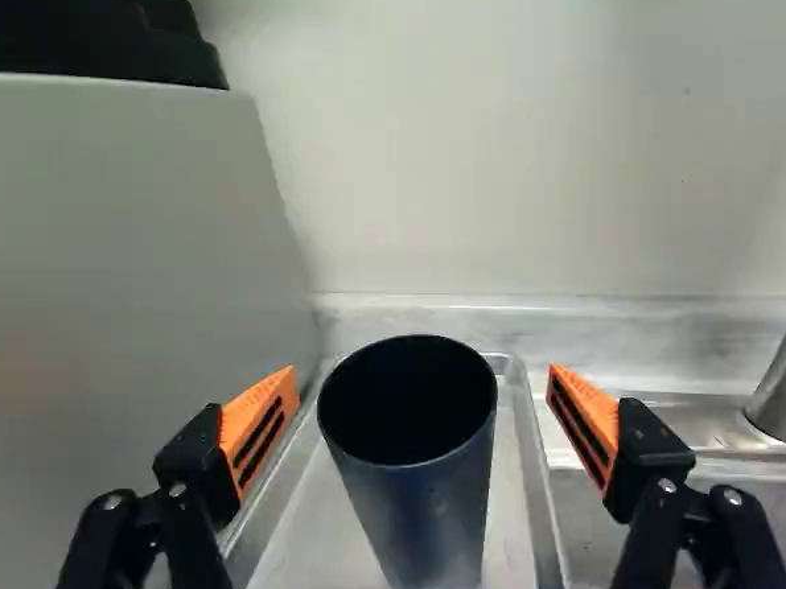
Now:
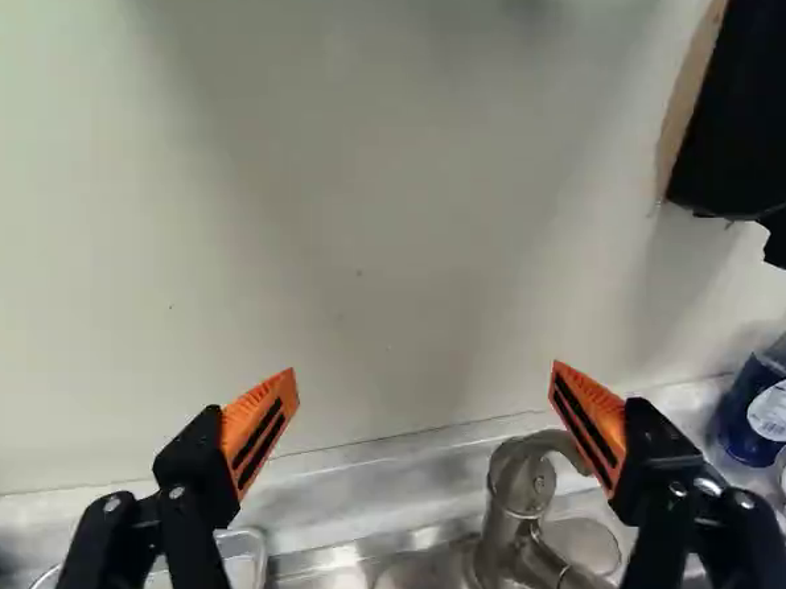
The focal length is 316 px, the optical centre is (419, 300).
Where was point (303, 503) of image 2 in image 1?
[554, 341]
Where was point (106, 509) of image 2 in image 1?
on the gripper
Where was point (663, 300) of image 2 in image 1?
out of view
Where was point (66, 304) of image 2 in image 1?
[463, 108]
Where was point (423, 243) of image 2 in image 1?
[753, 63]
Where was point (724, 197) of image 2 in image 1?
out of view
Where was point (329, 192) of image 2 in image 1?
[689, 9]
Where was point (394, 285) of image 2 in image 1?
[714, 107]
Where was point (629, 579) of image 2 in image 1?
on the gripper
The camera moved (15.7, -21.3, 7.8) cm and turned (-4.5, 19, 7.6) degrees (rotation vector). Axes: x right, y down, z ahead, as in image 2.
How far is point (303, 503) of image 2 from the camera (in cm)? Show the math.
Match in image 1: (554, 341)
Lens distortion: small
Corrected for the turn = (554, 341) rotated by (4.5, -19, -7.6) degrees = (444, 304)
Shift in y = 304 - 503 = -199 px
Pixels from centre = 304 - 300 = 4 px
Depth = (focal length * move down - pixels from centre * move ahead) / shift = (316 * (-21.3) - 4 * 7.8) / (-199) = (-6730.8 - 31.2) / (-199) = -6762 / (-199) = 34.0 cm
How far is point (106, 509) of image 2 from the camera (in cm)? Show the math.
Match in image 1: it moves with the camera, so can't triangulate
Depth: about 9.6 cm
